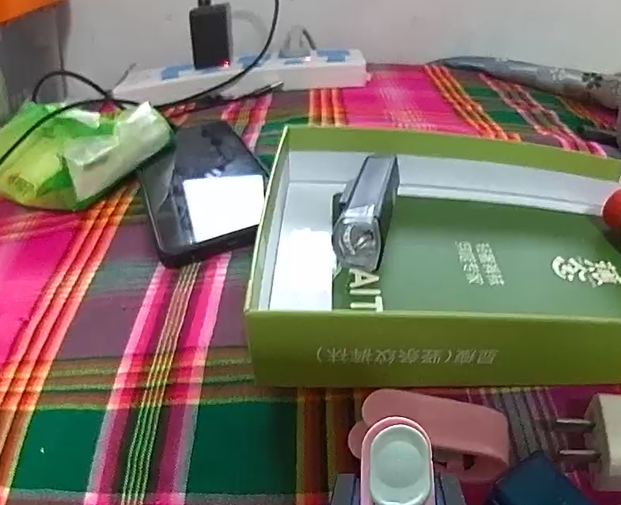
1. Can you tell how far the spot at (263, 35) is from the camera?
Approx. 55 centimeters
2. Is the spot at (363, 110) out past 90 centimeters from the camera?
Nope
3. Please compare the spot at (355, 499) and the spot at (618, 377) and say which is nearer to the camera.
The spot at (355, 499)
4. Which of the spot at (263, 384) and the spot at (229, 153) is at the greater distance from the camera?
The spot at (229, 153)
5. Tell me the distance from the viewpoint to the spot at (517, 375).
Approx. 15 centimeters
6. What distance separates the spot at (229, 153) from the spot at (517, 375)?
Approx. 23 centimeters
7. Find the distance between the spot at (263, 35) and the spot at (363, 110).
Approx. 24 centimeters
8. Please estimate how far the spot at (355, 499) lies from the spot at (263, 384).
Approx. 7 centimeters
